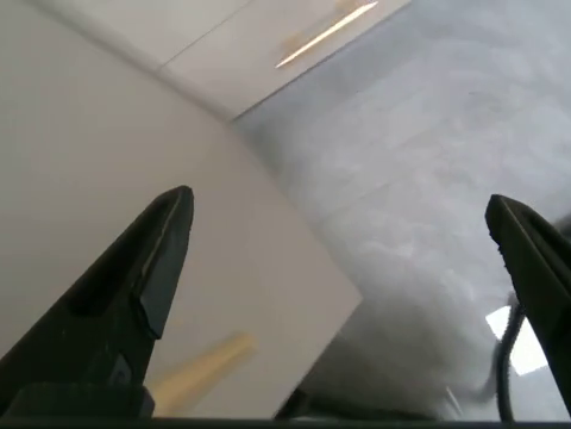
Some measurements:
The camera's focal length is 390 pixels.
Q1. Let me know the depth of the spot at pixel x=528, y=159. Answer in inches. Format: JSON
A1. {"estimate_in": 25.0}

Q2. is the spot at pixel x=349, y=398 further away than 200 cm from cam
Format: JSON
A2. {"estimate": false}

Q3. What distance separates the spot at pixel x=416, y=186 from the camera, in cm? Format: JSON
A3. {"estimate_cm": 69.4}

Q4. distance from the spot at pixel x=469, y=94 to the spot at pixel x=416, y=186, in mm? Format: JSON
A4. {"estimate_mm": 186}

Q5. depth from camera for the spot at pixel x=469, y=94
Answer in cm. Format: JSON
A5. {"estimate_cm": 66.4}

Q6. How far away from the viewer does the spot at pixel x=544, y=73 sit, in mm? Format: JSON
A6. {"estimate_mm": 628}

